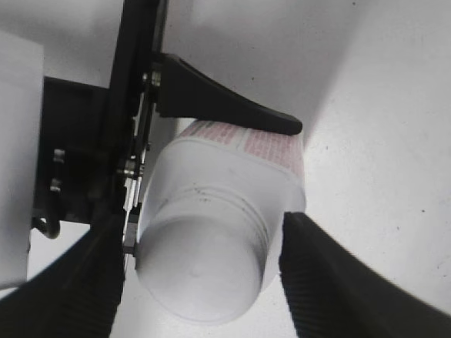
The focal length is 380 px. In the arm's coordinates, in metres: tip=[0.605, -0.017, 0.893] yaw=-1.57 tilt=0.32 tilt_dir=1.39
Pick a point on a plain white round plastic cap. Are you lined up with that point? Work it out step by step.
Plain white round plastic cap: pixel (200, 269)
Spot straight below the gripper: (202, 241)
Error right in the image: about 0.002 m
Error up in the image: about -0.003 m
Image right, in the arm's axes = (cos(yaw), sin(yaw)) = (cos(-1.57), sin(-1.57)) = (0.001, -1.000)
Image up, in the arm's axes = (-sin(yaw), cos(yaw)) = (1.000, 0.001)
Move = error right * image right + error up * image up = 0.002 * (0.001, -1.000) + (-0.003) * (1.000, 0.001) = (-0.003, -0.002) m
Target = tip + move = (0.605, -0.017) + (-0.003, -0.002) = (0.602, -0.019) m
Length of the move = sqrt((-0.003)^2 + (-0.002)^2) = 0.004 m
Lined up (within 0.02 m)? 0.004 < 0.02, so yes
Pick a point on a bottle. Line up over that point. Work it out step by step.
Bottle: pixel (224, 184)
Spot straight below the gripper: (202, 241)
Error right in the image: about 0.004 m
Error up in the image: about 0.015 m
Image right, in the arm's axes = (cos(yaw), sin(yaw)) = (cos(-1.57), sin(-1.57)) = (0.001, -1.000)
Image up, in the arm's axes = (-sin(yaw), cos(yaw)) = (1.000, 0.001)
Move = error right * image right + error up * image up = 0.004 * (0.001, -1.000) + 0.015 * (1.000, 0.001) = (0.015, -0.004) m
Target = tip + move = (0.605, -0.017) + (0.015, -0.004) = (0.620, -0.021) m
Length of the move = sqrt(0.015^2 + (-0.004)^2) = 0.016 m
Lined up already (within 0.02 m)? 0.016 < 0.02, so yes
